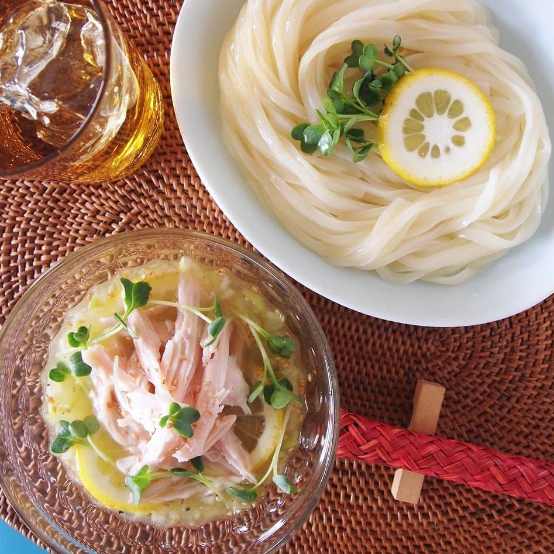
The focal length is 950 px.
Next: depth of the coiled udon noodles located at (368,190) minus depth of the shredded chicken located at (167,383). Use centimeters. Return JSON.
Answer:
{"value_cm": 6.6}
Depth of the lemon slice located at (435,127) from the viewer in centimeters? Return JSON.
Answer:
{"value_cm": 43.7}
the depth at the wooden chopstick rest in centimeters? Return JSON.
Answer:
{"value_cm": 45.7}
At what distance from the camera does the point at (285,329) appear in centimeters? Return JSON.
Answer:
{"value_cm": 41.7}
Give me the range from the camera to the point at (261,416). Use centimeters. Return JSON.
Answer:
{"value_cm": 40.0}
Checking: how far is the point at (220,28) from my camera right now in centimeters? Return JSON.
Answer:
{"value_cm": 45.4}
